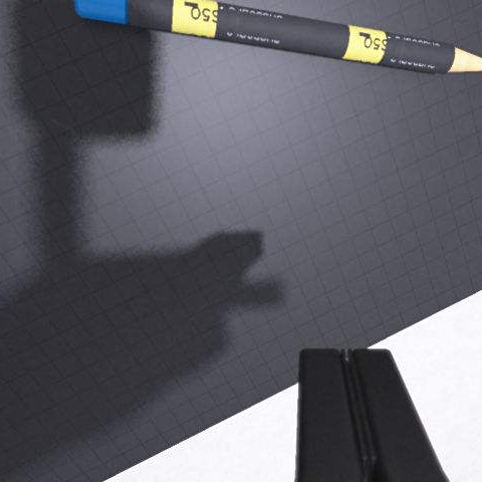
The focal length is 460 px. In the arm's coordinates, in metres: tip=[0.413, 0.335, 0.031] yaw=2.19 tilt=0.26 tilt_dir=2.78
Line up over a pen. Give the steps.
Pen: pixel (286, 33)
Going straight down, the gripper lands at: (259, 231)
Offset right in the image ≈ 0.007 m
Offset up in the image ≈ 0.067 m
Image right, in the arm's axes = (cos(yaw), sin(yaw)) = (cos(2.19), sin(2.19)) = (-0.580, 0.814)
Image up, in the arm's axes = (-sin(yaw), cos(yaw)) = (-0.814, -0.580)
Move = offset right * image right + offset up * image up = 0.007 * (-0.580, 0.814) + 0.067 * (-0.814, -0.580) = (-0.059, -0.033) m
Goal = tip + move = (0.413, 0.335) + (-0.059, -0.033) = (0.354, 0.302) m
Distance to move = sqrt((-0.059)^2 + (-0.033)^2) = 0.068 m
Lined up before the move (within 0.02 m)? 0.068 >= 0.02, so no
